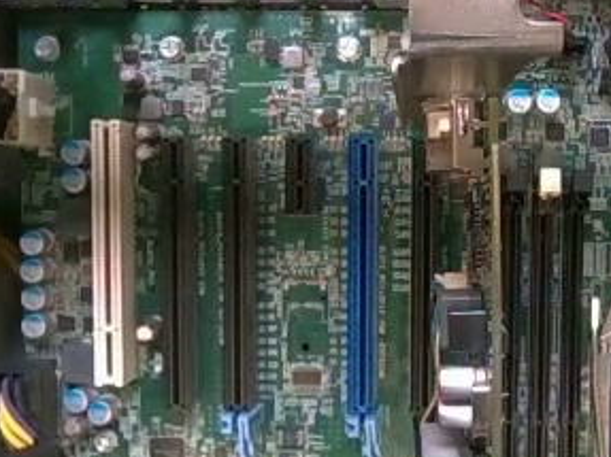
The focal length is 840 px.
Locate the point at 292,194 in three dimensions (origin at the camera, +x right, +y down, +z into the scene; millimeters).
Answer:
(-4, -11, 277)

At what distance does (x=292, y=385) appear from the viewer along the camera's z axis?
0.924 ft

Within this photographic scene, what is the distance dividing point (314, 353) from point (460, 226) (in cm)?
6.4

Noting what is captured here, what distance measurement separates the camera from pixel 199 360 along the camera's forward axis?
0.934 feet

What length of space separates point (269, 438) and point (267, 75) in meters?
0.121

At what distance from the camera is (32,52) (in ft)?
0.945

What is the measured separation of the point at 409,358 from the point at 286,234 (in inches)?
2.26

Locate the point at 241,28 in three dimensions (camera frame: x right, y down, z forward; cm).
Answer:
(-2.0, -6.5, 28.0)

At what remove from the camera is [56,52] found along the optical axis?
28.7cm

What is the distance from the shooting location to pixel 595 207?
26.7 centimetres

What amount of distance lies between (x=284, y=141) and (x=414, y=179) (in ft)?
0.145

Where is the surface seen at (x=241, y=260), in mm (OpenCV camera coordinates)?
(-20, 11, 281)

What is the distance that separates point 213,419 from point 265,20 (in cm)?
13.4

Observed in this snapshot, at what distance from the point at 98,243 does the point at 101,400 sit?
0.172 ft

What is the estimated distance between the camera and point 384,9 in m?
0.275

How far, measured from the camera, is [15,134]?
0.890 ft

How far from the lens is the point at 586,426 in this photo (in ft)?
0.882

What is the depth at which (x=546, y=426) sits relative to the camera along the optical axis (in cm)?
27.0
